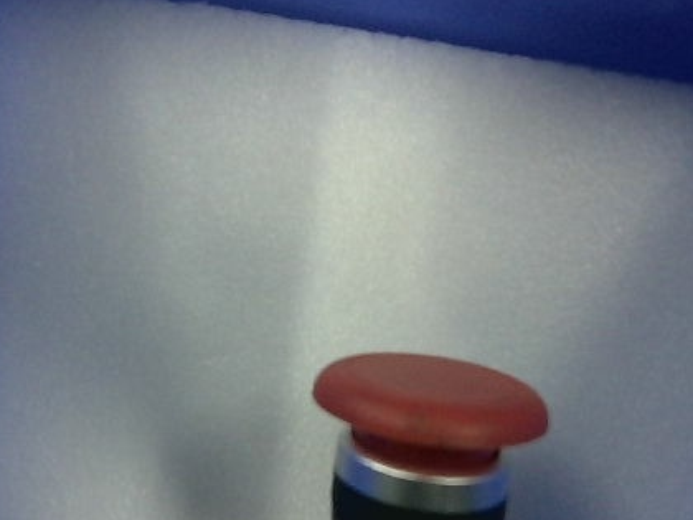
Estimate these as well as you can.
### Report the depth value at the red button at (429, 400). Reply in plain English.
5.3in or so.

### Please verify whether the lens is less than 4in from pixel (175, 164). Answer yes or no.
No

### Estimate depth: pixel (144, 416). Reply in plain English.
The camera is 6.7in from pixel (144, 416).

